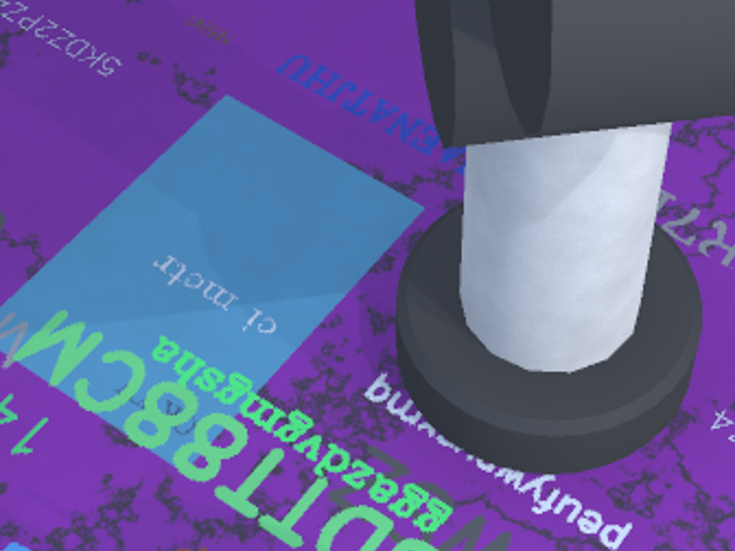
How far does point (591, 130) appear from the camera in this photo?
1.793 ft

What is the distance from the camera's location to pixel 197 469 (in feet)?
2.25

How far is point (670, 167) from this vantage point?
76.7 centimetres

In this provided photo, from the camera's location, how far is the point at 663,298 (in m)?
0.69

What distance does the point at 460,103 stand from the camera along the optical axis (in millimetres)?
523

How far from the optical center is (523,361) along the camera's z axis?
0.67 m

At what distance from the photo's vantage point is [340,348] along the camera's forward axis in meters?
0.72

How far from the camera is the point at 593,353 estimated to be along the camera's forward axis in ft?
2.17

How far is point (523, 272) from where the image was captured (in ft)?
2.04
